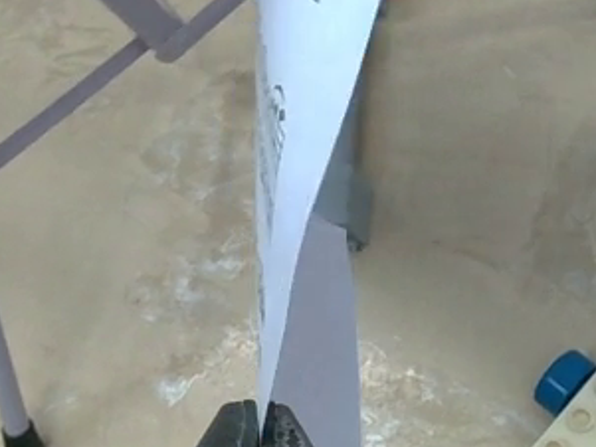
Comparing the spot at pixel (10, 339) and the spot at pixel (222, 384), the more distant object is the spot at pixel (10, 339).
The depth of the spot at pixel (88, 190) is 50.3cm.
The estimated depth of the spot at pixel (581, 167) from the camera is 38.9cm.
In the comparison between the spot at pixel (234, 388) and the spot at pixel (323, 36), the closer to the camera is the spot at pixel (323, 36).
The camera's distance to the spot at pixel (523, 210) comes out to 39.2cm.
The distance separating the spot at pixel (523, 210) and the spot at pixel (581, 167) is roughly 3.1cm.
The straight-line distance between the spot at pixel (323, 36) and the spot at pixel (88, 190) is 40.1cm.
